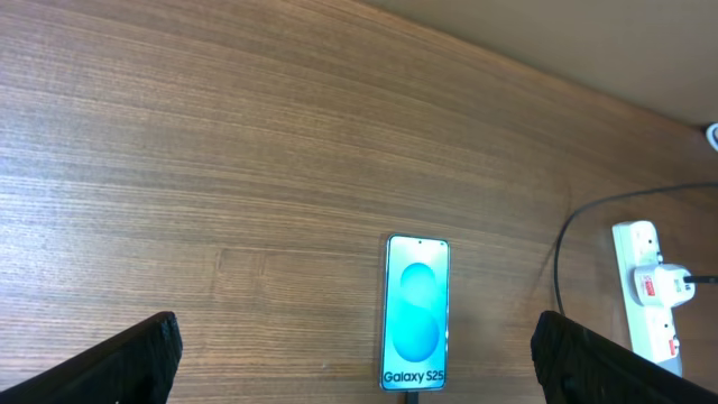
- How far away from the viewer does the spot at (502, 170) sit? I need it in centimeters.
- Looks like 44.0 centimeters.
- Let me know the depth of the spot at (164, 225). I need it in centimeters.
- Estimated at 29.9 centimeters.
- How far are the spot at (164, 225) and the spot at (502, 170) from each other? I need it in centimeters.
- 36.7 centimeters
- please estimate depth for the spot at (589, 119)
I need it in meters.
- The camera is 0.516 meters from the spot at (589, 119).
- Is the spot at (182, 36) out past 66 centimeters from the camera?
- no
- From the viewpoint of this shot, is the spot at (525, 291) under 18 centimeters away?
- no
